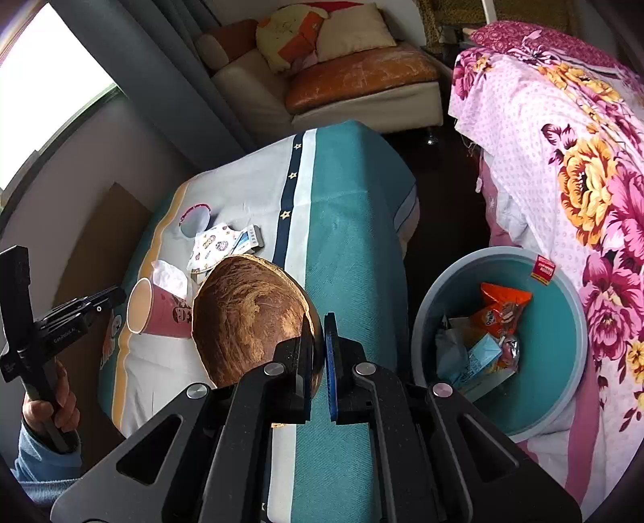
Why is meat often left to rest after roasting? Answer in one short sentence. Resting helps the meat keep its juices when it is cut.
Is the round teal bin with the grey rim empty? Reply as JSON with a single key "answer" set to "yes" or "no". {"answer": "no"}
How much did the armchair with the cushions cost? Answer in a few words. Can't tell from the photo.
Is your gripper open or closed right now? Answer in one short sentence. It is nearly closed, with only a narrow gap between the jaw tips.
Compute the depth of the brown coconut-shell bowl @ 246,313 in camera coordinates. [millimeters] 153 millimeters
